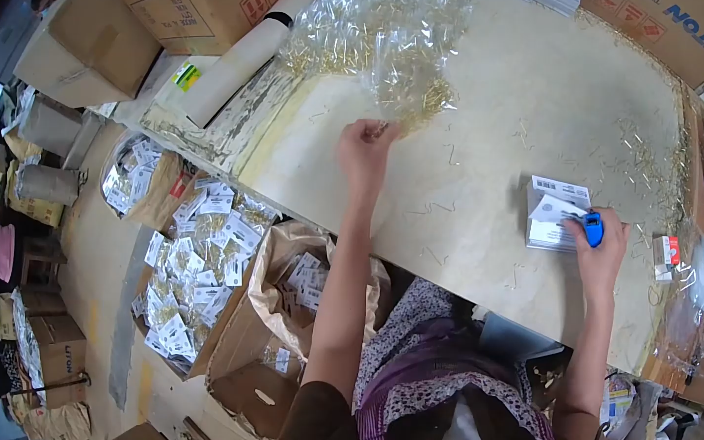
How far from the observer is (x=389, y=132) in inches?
15.99

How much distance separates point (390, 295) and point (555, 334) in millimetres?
379

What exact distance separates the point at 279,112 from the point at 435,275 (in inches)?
15.01

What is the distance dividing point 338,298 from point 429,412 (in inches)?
6.84

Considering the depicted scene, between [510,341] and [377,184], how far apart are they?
12.99 inches

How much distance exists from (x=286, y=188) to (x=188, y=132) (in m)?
0.283

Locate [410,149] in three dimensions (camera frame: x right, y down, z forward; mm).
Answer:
(88, -109, 448)

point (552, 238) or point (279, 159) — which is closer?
point (552, 238)

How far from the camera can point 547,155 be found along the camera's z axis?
405 mm

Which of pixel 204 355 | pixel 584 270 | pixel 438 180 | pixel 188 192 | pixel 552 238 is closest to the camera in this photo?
pixel 584 270

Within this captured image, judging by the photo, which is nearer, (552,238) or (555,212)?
(555,212)

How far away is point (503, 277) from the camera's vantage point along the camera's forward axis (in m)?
0.381

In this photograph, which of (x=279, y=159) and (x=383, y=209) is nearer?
(x=383, y=209)

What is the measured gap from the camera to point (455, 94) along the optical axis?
1.478 ft

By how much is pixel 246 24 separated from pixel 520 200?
63.0 cm

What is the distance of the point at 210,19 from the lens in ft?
1.446

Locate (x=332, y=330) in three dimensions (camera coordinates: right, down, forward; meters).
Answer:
(-0.026, 0.130, 0.342)

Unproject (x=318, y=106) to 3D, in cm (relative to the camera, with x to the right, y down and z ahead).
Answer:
(-6.3, -19.4, 49.2)

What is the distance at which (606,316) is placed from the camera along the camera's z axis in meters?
0.265

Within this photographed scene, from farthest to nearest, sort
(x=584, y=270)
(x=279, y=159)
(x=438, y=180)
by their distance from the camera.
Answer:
1. (x=279, y=159)
2. (x=438, y=180)
3. (x=584, y=270)

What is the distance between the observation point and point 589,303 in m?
0.282

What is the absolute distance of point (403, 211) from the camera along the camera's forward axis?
0.430 m

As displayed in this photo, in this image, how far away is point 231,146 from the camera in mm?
506
